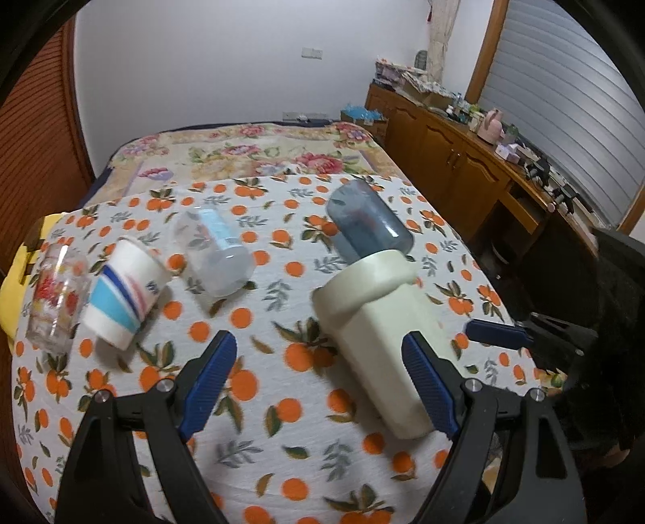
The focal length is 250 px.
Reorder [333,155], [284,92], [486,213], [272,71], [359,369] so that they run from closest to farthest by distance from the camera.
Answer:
[359,369], [333,155], [486,213], [272,71], [284,92]

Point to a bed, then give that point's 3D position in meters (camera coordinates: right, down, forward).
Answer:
(250, 149), at (-0.305, -0.515, 0.962)

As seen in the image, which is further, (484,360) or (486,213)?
(486,213)

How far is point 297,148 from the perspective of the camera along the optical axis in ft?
3.42

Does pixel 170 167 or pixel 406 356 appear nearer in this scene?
pixel 406 356

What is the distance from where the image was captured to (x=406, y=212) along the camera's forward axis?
0.38m

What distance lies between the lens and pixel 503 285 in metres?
0.72

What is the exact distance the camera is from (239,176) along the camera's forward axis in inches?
32.08

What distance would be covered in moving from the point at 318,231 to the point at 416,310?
182mm

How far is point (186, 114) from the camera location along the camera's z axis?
1.50m

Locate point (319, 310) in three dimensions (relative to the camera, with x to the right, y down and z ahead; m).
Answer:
(-0.001, 0.032, 0.182)

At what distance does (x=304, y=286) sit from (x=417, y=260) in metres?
0.16

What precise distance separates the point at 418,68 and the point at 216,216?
250.6 cm

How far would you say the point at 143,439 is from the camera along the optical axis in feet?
0.41

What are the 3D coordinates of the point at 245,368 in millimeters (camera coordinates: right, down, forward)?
(-63, 85, 191)

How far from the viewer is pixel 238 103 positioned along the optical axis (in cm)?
162.3

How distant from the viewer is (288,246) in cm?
28.6

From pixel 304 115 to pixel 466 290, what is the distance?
2.17 m
